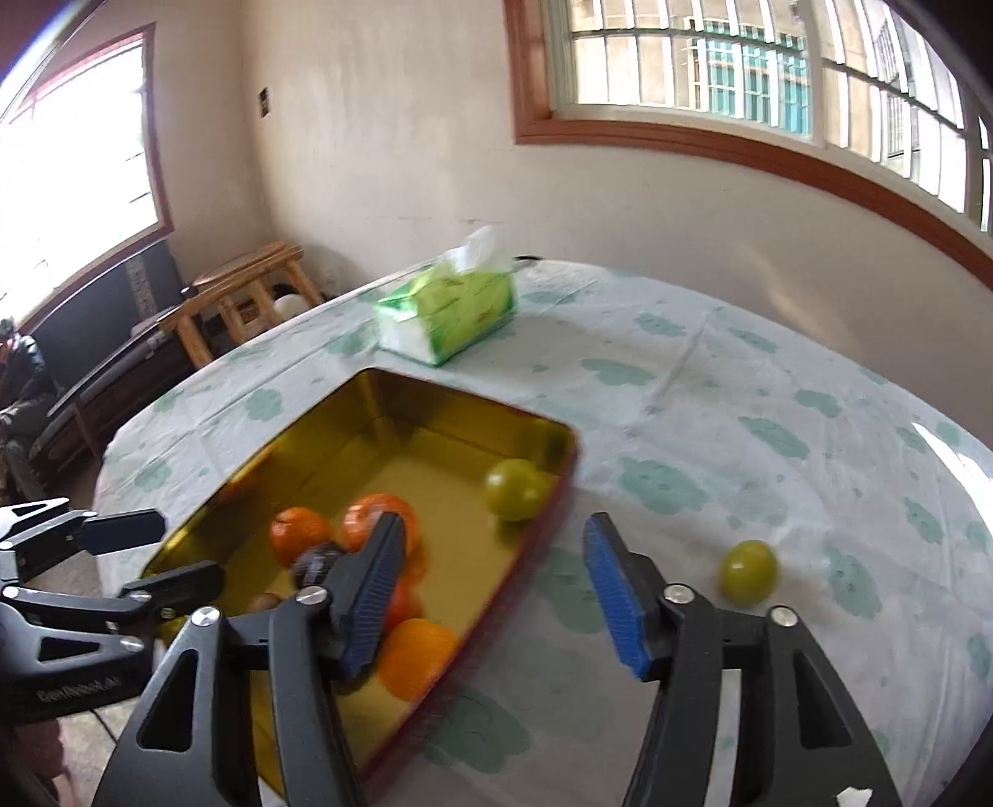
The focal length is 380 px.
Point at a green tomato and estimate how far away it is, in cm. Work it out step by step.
Pixel: (516, 488)
Endpoints: (497, 518), (532, 464)
Span in pixels = sqrt((532 - 497)^2 + (518 - 464)^2) = 64 px
Physical span ≈ 3.7 cm
Depth = focal length * physical span / span in pixels = 380 * 3.7 / 64 = 22.0 cm
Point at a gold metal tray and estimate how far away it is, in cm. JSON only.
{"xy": [396, 410], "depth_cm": 29.6}
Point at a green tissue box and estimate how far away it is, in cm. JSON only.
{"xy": [450, 310], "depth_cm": 35.5}
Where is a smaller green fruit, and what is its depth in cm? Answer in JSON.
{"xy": [748, 572], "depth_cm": 15.4}
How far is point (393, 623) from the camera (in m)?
0.159
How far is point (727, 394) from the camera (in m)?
0.305
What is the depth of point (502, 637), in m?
0.172
